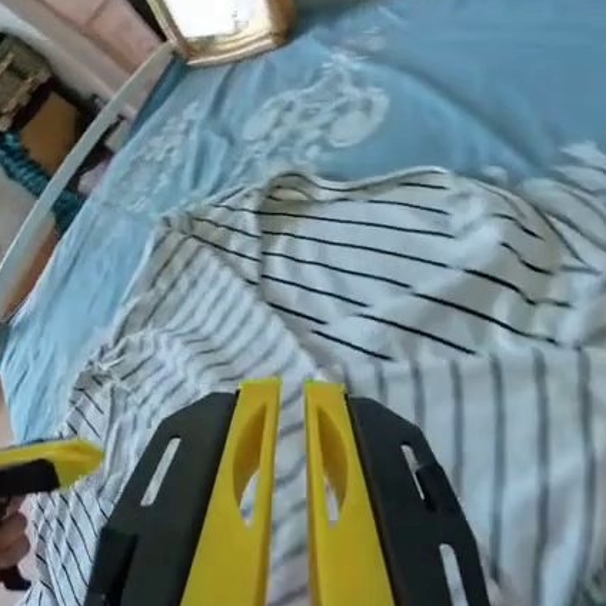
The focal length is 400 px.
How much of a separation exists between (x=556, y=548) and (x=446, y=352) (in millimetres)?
161

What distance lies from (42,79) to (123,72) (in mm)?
557

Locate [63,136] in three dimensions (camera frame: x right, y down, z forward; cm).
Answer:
(-161.4, -122.9, 240.7)

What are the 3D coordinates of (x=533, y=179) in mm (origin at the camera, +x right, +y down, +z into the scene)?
(210, -123, 333)

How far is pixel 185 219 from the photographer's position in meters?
0.614

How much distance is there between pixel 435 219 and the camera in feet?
1.190

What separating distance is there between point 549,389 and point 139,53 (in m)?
2.308

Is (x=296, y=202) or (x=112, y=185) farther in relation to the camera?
(x=112, y=185)

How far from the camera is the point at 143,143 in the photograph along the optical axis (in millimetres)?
1001

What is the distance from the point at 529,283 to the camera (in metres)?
0.280

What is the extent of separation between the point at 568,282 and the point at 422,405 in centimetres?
14.9

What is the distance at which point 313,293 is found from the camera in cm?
41.1

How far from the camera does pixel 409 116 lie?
46.6cm

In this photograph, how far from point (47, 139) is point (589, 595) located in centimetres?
317.1

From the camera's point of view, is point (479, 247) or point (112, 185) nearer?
point (479, 247)

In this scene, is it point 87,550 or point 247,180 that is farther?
point 247,180

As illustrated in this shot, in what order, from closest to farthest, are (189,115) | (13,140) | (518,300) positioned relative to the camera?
(518,300) → (189,115) → (13,140)

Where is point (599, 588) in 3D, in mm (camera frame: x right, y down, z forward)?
(190, 162, 162)

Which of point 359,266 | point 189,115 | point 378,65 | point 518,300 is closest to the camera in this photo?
point 518,300

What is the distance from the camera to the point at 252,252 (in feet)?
1.623

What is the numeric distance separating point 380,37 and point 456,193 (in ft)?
1.384

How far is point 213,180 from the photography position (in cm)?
66.3

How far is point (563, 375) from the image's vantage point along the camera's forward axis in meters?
0.235
